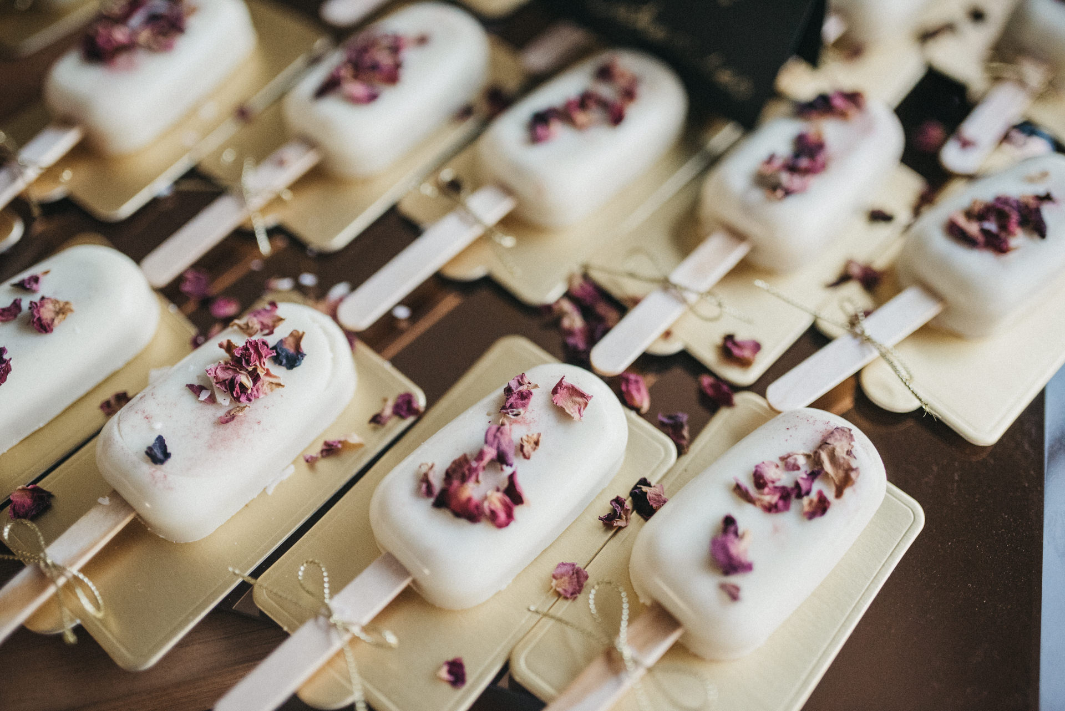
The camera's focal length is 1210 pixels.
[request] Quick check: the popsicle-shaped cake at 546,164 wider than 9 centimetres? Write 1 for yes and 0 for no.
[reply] 0
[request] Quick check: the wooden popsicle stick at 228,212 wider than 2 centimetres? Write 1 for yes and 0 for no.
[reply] 0
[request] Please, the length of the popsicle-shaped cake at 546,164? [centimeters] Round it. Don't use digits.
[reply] twelve centimetres
